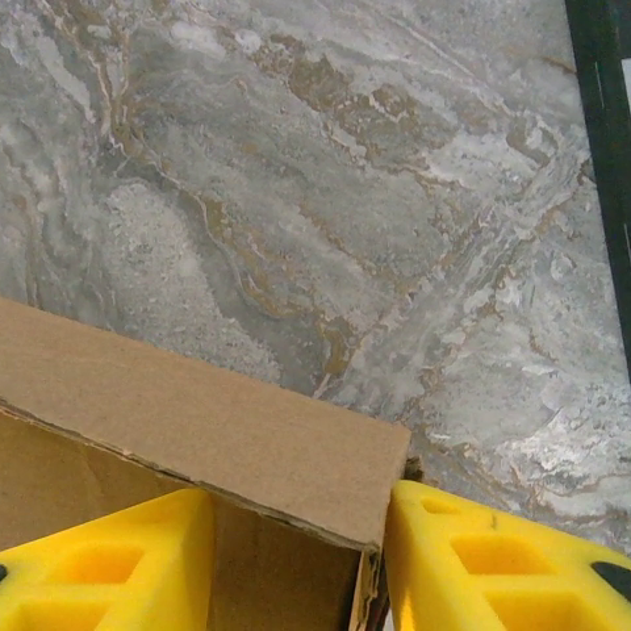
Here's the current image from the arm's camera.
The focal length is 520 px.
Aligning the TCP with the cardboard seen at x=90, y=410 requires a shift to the left.
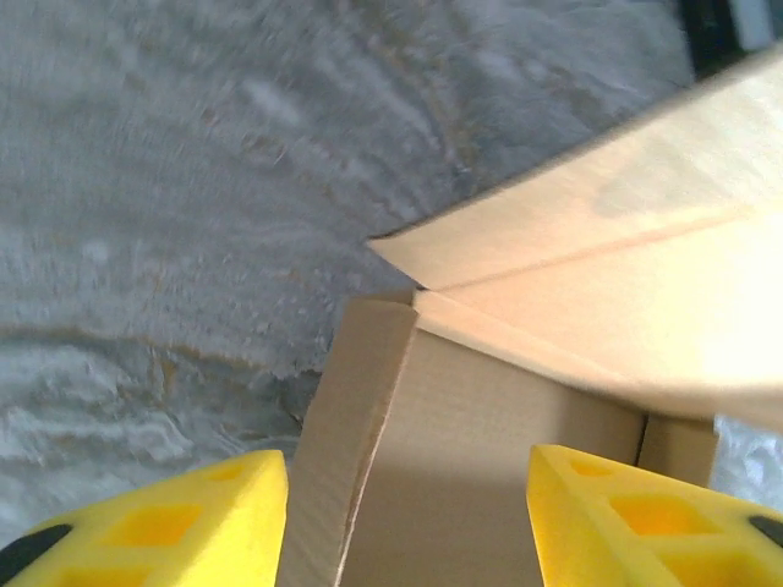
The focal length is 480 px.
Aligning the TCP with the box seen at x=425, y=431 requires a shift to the right.
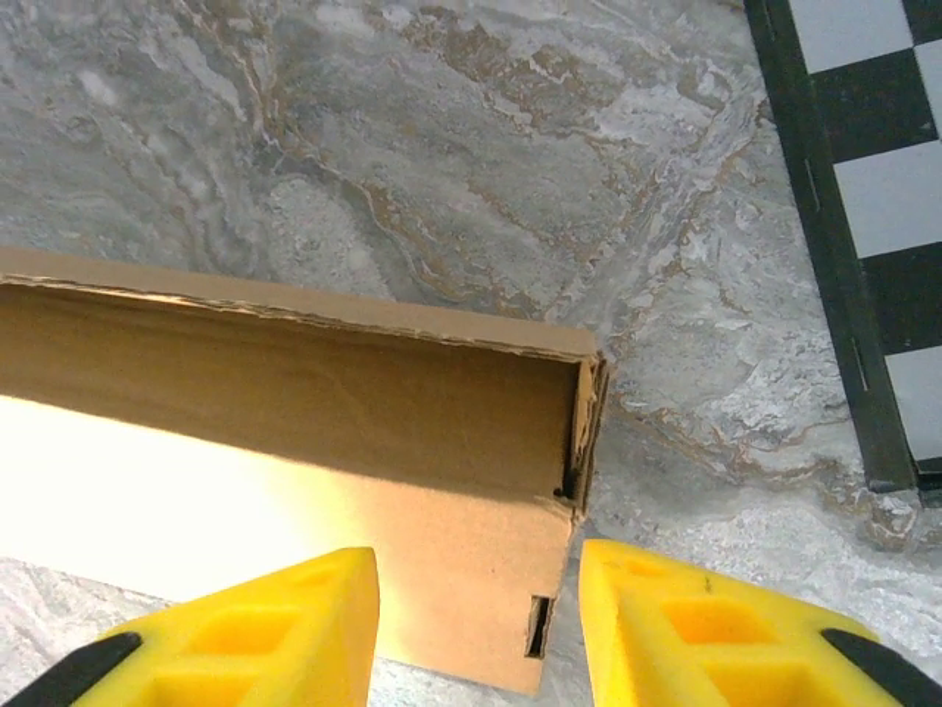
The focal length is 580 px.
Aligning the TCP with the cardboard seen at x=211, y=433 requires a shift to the left.
